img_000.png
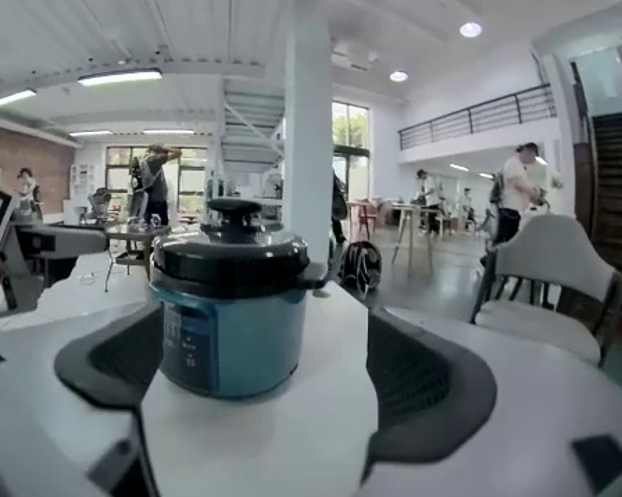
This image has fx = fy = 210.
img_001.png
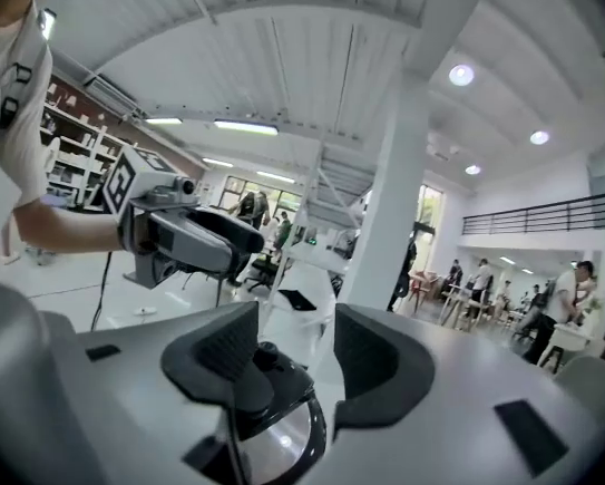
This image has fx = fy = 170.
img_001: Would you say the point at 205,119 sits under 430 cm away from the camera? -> Yes
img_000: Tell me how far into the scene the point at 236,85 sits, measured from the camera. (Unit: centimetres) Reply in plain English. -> The point at 236,85 sits about 113.5 cm away.
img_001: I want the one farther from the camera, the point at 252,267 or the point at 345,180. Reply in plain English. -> The point at 252,267 is more distant.
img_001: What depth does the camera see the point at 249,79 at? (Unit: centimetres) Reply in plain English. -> It's 161.7 cm away.
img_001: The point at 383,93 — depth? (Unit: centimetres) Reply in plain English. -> Roughly 135.3 cm from the viewpoint.
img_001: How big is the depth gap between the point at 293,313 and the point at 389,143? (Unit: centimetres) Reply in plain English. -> Looks like 31.7 cm.
